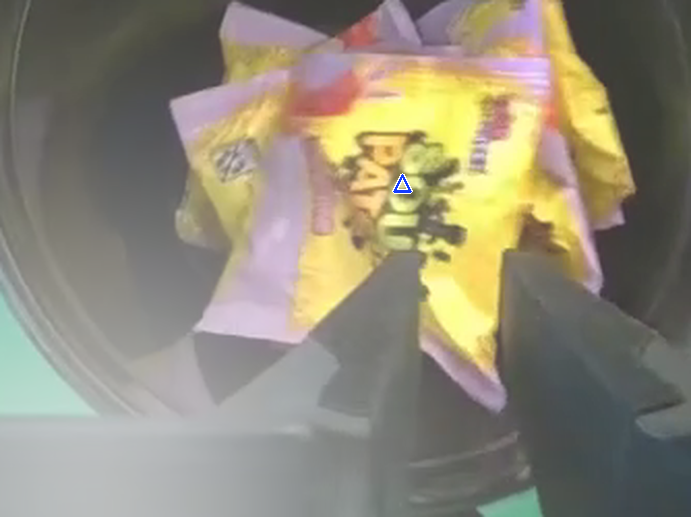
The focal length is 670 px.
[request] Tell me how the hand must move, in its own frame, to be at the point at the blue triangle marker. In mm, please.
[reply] left by 11 millimetres, then up by 3 millimetres, then forward by 37 millimetres
